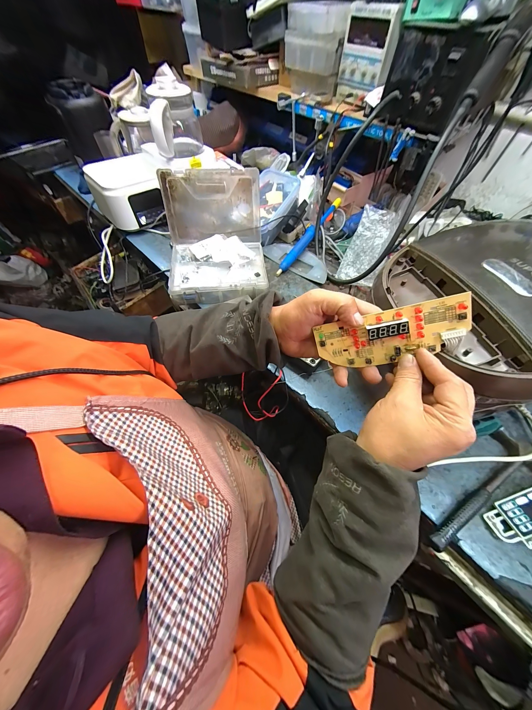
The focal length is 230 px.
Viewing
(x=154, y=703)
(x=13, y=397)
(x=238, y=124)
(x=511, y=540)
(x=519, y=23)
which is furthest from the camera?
(x=238, y=124)

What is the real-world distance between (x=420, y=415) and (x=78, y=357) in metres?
0.330

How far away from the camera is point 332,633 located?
209 mm

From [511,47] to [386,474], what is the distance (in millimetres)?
701

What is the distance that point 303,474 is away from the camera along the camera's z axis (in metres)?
0.515

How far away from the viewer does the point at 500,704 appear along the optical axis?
2.310ft

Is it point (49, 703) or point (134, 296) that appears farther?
point (134, 296)

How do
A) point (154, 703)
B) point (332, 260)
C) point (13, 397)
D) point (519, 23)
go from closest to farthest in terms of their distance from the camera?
point (154, 703)
point (13, 397)
point (519, 23)
point (332, 260)

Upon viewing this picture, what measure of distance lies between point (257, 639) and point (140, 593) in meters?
0.162

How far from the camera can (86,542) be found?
165 millimetres

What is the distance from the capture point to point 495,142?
24.07 inches

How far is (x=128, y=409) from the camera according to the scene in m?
0.237

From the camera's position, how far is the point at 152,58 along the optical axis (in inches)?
44.52

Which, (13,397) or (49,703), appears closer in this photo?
(49,703)

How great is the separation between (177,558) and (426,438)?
222mm

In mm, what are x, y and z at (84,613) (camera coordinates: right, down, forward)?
(-105, 149, 134)

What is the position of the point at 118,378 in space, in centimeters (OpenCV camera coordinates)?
(-16.3, 2.6, 25.6)

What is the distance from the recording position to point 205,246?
582 mm

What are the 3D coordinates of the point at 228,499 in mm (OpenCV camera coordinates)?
(-40, 155, 249)

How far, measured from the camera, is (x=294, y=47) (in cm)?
62.2

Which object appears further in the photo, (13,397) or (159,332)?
(159,332)

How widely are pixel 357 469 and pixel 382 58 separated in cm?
87.1

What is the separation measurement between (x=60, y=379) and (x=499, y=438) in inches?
25.62
